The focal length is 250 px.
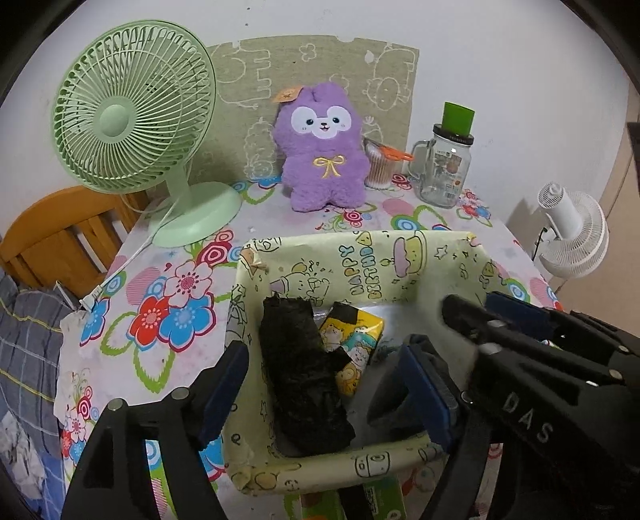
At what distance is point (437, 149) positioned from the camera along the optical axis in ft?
1.072

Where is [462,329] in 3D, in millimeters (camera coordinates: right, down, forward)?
(71, 25, 109)

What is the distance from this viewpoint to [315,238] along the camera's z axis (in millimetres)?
175

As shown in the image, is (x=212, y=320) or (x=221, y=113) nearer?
(x=212, y=320)

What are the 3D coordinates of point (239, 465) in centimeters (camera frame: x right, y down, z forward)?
(-3.6, 7.9, 7.9)

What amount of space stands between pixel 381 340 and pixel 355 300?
0.146 feet

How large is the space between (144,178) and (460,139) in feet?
1.448

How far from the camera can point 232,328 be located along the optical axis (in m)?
0.125

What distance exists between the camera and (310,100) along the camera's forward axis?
1.015 ft

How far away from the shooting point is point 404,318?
23.0cm

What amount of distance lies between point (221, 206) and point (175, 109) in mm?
194

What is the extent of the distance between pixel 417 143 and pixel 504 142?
31.1cm

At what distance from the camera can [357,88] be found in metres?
0.336

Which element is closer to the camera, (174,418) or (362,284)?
(174,418)

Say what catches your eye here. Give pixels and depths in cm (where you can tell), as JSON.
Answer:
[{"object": "purple plush", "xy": [320, 148], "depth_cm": 31.4}, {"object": "green desk fan", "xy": [132, 116]}, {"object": "white fan", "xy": [572, 240]}, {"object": "glass jar", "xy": [444, 168]}, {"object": "yellow cartoon-print box", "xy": [360, 256], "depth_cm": 18.8}, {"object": "yellow tissue pack", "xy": [356, 340], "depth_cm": 18.8}]

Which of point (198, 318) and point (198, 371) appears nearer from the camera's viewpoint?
point (198, 371)

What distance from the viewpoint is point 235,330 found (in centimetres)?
12.6

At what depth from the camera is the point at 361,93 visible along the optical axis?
1.132 feet
